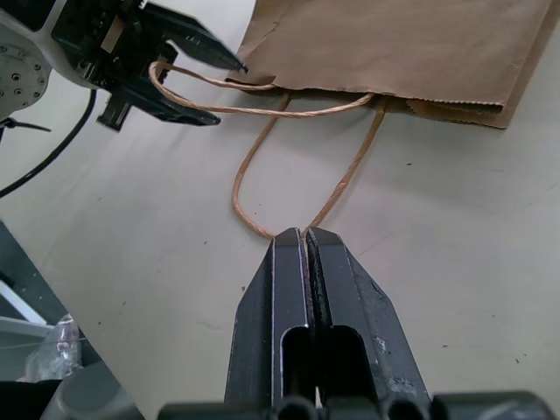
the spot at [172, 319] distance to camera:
192mm
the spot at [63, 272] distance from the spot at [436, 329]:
263mm
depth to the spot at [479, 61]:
161mm
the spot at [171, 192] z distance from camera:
244mm
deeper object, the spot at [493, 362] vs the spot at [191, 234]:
the spot at [191, 234]
